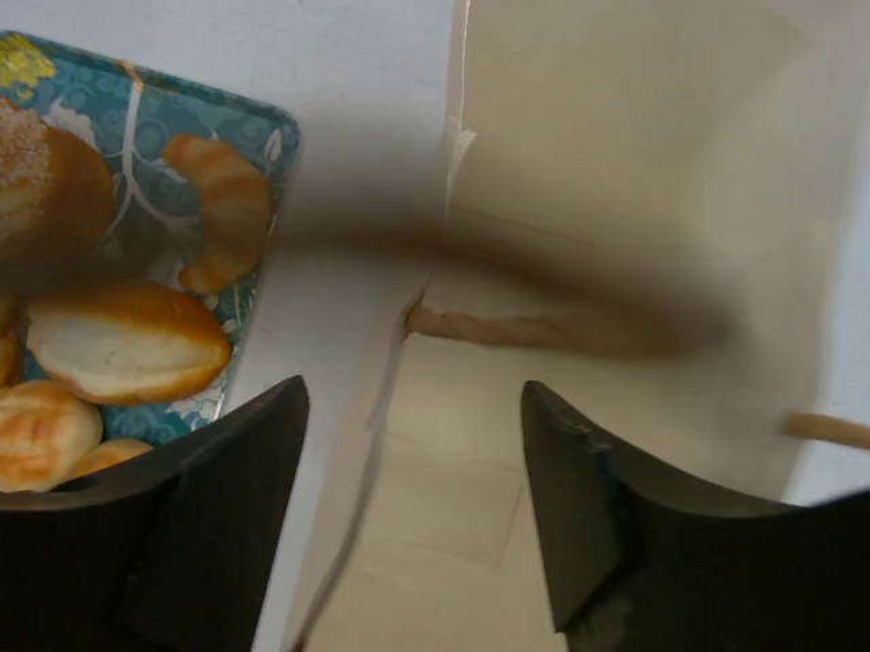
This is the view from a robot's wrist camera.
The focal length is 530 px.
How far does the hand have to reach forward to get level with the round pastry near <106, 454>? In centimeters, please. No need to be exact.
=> 9
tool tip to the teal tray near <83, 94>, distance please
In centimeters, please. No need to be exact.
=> 43
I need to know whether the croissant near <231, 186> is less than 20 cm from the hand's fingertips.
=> no
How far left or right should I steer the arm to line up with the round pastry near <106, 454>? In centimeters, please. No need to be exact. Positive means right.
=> -23
